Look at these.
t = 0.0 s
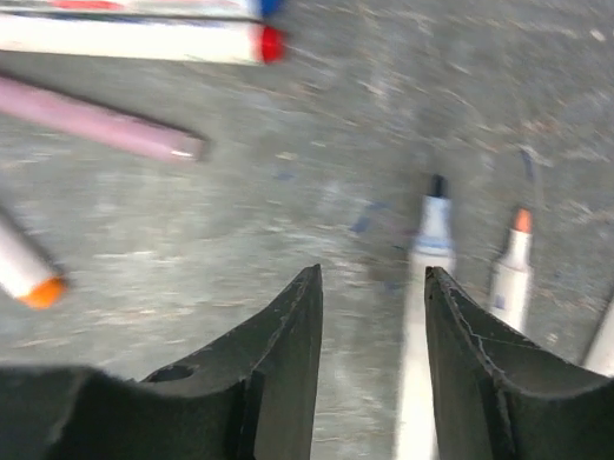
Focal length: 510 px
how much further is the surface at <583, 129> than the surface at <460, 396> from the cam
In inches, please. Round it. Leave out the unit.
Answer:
3
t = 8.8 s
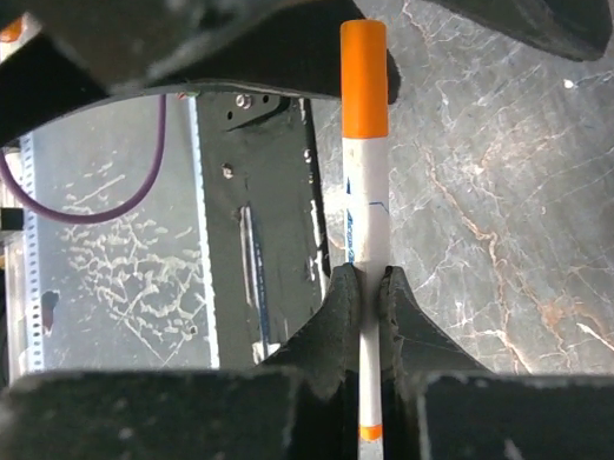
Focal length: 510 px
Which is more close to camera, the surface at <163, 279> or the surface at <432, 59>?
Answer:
surface at <432, 59>
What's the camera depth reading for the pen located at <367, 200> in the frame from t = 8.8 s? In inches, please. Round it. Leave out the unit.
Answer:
5
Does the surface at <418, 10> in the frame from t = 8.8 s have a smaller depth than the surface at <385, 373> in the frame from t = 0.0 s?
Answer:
no
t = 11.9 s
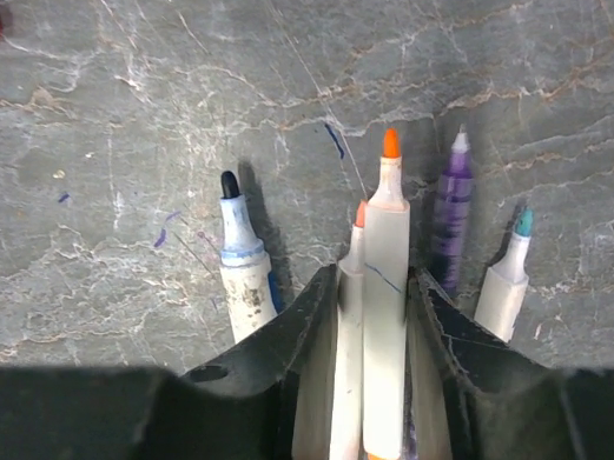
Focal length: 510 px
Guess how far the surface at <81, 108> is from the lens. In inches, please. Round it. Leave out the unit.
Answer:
6
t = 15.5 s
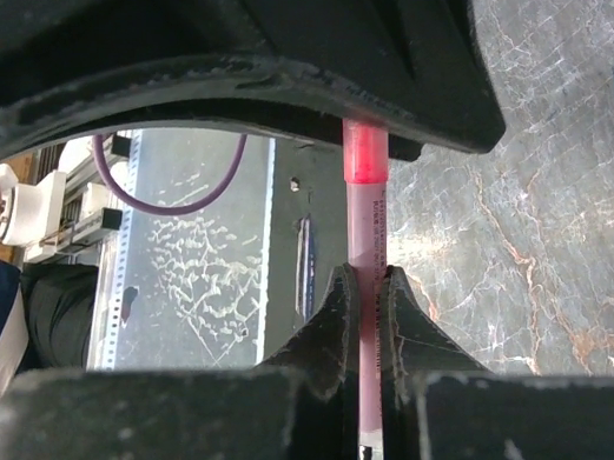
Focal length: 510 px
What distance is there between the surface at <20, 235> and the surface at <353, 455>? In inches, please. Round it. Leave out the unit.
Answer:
40
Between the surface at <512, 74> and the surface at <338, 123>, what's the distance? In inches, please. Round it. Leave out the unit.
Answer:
7
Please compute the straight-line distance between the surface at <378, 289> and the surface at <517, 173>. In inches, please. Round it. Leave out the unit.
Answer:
6
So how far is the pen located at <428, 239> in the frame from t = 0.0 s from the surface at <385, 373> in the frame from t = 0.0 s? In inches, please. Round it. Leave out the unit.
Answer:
2
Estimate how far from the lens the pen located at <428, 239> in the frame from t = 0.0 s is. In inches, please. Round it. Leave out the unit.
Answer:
7
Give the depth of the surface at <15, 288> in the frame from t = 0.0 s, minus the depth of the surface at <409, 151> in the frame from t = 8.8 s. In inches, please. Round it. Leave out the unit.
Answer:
-4
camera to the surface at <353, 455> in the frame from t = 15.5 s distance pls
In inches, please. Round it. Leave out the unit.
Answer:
2
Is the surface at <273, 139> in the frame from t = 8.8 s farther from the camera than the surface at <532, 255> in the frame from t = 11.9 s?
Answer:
yes
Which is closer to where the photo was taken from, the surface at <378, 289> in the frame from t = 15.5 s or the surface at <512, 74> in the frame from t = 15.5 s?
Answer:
surface at <378, 289> in the frame from t = 15.5 s
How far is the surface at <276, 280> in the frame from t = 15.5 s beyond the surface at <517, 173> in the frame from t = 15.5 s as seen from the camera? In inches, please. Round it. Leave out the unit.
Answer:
6
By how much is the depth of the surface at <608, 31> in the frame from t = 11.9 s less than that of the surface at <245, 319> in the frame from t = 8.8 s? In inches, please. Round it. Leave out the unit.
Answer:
10
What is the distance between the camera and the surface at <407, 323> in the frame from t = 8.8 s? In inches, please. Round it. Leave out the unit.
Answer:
4
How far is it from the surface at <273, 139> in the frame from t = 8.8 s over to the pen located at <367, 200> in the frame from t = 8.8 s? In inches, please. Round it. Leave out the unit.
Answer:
9
